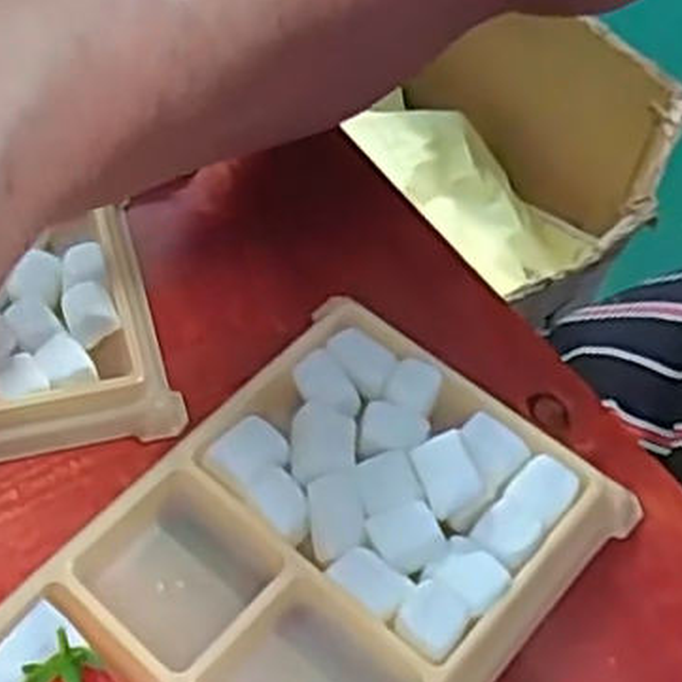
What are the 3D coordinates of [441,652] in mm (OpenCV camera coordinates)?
(17, 56, 219)

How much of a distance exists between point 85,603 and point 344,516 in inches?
2.14

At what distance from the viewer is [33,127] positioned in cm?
16.6

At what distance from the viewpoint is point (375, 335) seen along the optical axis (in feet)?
0.854

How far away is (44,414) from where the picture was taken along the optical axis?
0.789 ft

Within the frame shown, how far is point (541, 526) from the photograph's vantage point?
235 millimetres

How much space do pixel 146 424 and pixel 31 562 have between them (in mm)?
39

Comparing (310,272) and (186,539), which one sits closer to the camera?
(186,539)

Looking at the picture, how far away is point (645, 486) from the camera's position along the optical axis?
0.842ft

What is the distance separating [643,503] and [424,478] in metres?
0.051

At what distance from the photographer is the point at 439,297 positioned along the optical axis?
0.286 meters

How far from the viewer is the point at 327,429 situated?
0.247 m

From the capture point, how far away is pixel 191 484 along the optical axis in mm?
234

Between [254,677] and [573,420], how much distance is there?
93 millimetres

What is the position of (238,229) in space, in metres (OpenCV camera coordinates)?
(-0.027, -0.029, 0.295)

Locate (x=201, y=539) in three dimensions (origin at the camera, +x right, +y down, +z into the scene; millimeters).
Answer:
(-29, 41, 237)

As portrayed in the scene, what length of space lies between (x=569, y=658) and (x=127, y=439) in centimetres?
9.9

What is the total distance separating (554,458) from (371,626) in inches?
2.13

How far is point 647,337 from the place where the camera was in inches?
18.32
